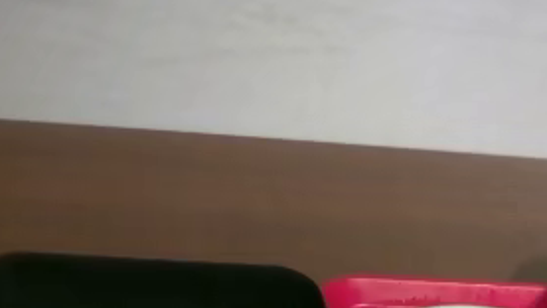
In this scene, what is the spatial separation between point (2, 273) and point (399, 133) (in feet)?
1.437

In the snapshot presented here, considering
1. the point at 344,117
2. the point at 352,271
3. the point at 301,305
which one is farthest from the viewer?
the point at 344,117

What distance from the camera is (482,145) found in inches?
26.92

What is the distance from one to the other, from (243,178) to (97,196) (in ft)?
0.423

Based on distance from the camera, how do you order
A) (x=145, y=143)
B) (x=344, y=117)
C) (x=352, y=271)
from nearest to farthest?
(x=352, y=271) → (x=145, y=143) → (x=344, y=117)

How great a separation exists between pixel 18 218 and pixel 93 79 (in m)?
0.189

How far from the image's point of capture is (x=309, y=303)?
0.355 m

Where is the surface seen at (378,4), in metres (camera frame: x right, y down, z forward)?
(0.092, -0.133, 0.604)

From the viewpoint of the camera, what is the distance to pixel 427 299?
1.357 ft

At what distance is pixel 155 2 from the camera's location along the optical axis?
574mm

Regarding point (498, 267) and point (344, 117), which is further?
point (344, 117)

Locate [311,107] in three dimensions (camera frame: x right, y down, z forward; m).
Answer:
(0.035, -0.044, 0.639)

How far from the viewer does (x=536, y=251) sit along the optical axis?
0.513 metres

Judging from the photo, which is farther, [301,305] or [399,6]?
[399,6]

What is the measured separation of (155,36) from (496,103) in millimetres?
343

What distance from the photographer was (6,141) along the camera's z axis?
558 millimetres

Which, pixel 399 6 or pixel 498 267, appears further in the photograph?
pixel 399 6

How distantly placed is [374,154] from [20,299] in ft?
1.296

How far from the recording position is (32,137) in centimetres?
57.0

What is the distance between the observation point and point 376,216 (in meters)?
0.529

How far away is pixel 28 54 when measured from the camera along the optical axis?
0.576 m

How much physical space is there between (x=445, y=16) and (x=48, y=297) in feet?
1.452

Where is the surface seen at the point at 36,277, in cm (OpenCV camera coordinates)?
(-13.2, 6.9, 34.2)
